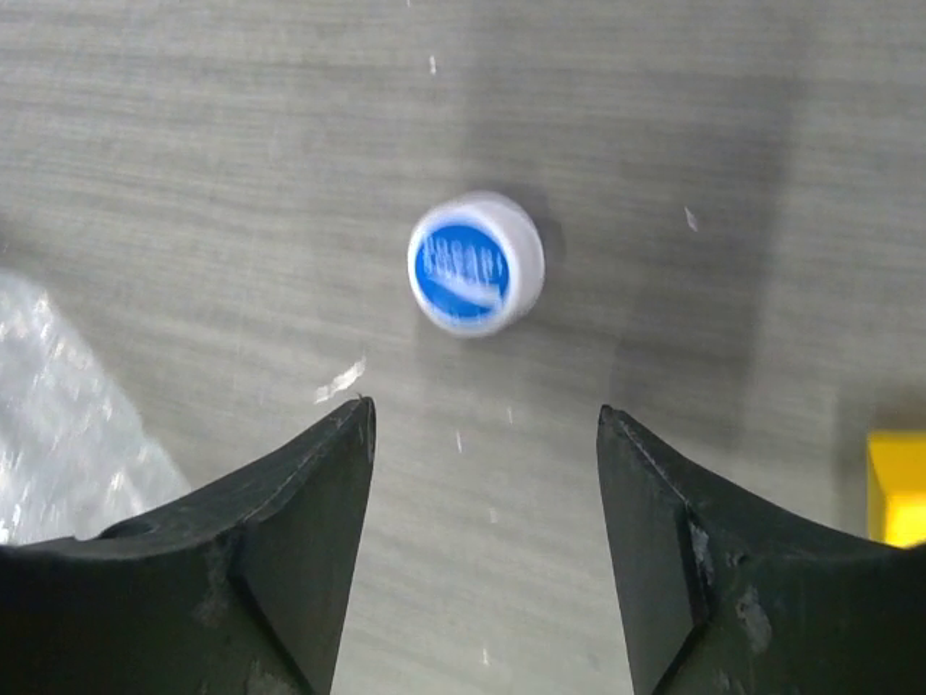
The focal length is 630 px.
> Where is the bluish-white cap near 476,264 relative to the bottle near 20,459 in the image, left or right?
right
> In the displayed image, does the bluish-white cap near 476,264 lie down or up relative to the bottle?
up
